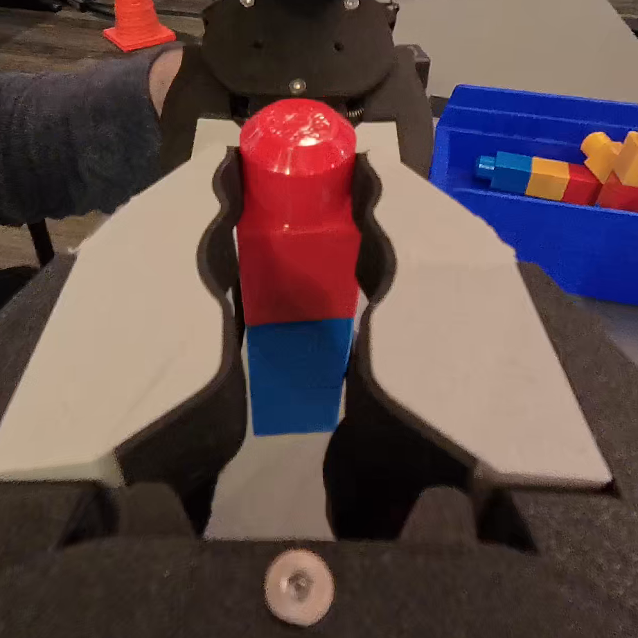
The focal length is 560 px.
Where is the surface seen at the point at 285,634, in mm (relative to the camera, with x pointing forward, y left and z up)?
(53, 3, -25)

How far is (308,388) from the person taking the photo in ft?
0.591

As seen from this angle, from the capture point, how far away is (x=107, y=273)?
87 millimetres

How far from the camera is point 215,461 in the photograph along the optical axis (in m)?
0.081

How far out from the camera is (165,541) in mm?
58

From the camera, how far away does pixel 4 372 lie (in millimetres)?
74

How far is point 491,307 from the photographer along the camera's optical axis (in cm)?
8.6

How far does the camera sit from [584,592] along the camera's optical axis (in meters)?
0.056

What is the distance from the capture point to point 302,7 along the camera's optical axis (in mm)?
195

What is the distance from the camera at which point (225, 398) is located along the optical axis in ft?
0.242
